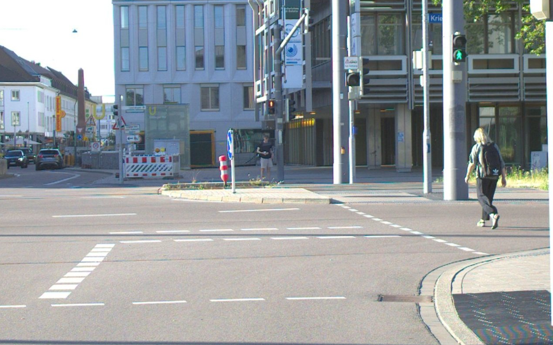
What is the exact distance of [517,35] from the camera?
6760cm

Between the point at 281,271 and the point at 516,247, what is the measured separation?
4.62 metres

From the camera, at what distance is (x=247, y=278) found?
15392 millimetres

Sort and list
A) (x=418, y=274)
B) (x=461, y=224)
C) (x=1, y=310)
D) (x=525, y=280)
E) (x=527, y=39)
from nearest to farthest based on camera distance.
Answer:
(x=1, y=310) < (x=525, y=280) < (x=418, y=274) < (x=461, y=224) < (x=527, y=39)

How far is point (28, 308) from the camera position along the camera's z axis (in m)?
12.9

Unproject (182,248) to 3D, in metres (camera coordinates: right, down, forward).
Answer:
(-1.24, 0.99, 19.69)

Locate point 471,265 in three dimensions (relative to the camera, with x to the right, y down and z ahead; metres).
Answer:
(2.22, 1.06, 17.07)

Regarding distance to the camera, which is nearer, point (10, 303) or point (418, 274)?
point (10, 303)

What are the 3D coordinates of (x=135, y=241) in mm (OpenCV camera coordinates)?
(-1930, 940, 20559)

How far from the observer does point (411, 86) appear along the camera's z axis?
6579 cm

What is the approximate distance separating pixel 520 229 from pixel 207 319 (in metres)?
11.4

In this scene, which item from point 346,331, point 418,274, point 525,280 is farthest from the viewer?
point 418,274

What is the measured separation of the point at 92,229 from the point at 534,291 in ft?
34.1

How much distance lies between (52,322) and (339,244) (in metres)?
8.32

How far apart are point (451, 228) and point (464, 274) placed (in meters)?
7.38

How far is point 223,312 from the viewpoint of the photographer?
12.7m

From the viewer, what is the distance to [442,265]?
17051 mm

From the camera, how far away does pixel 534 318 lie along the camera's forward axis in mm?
12134

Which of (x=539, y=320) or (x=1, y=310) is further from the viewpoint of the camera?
(x=1, y=310)

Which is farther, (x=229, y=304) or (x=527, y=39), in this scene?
(x=527, y=39)

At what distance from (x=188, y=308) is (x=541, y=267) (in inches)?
204

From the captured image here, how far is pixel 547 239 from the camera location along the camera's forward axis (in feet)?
69.5

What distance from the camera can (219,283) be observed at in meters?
14.9
